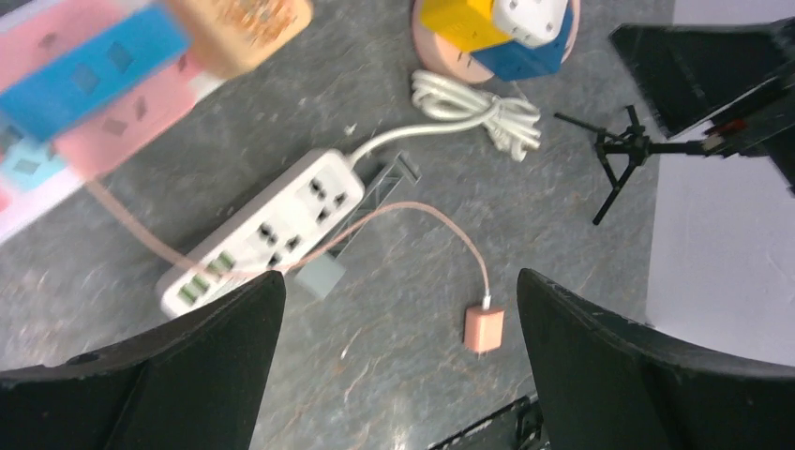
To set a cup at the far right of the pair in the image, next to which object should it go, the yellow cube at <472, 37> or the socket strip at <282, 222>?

the yellow cube

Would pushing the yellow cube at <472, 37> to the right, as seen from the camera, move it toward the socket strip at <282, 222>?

no

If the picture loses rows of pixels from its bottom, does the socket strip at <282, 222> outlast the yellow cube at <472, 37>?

no

